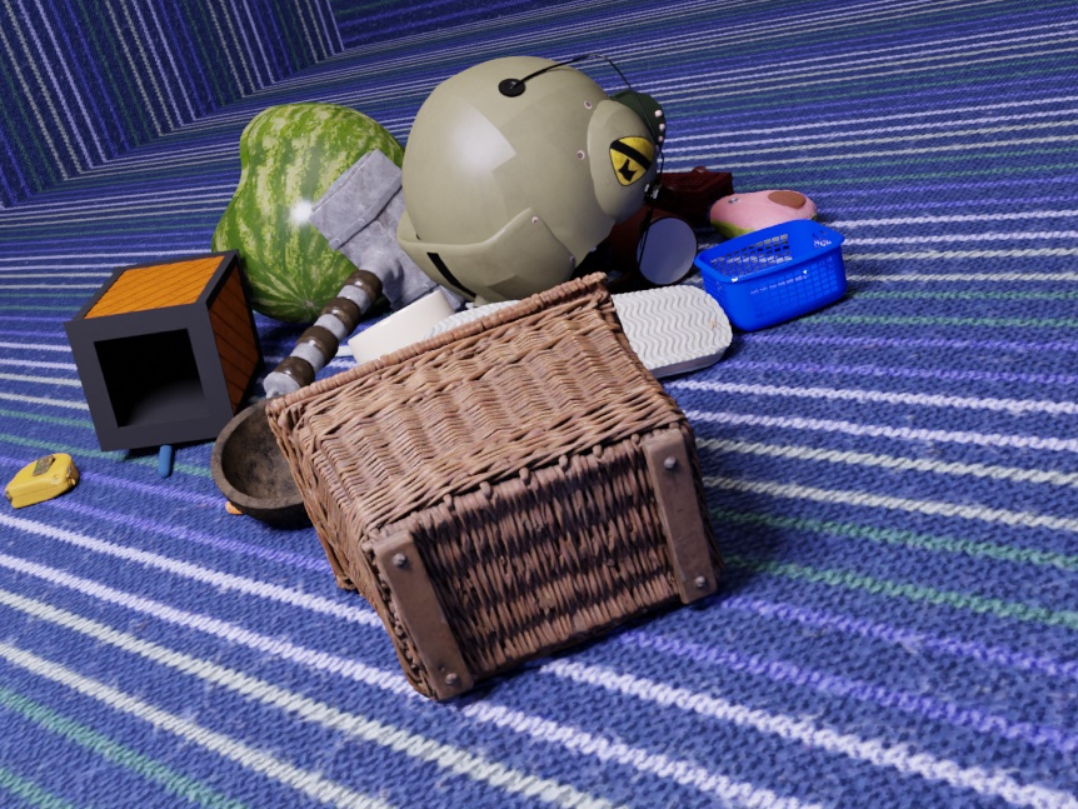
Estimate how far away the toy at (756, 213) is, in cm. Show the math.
Opposite edges: (710, 222), (809, 198)
Physical size ≈ 10.3 cm
Size in the image = √((809 − 710)² + (222 − 198)²) = 102 px
Focal length ≈ 1150 px
Depth = focal length × physical size / size in the image = 1150 × 10.3 / 102 = 116.1 cm
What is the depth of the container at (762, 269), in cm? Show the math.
Opposite edges: (704, 288), (843, 239)
Physical size ≈ 13.0 cm
Size in the image = √((843 − 704)² + (288 − 239)²) = 147 px
Depth = focal length × physical size / size in the image = 1150 × 13.0 / 147 = 101.7 cm
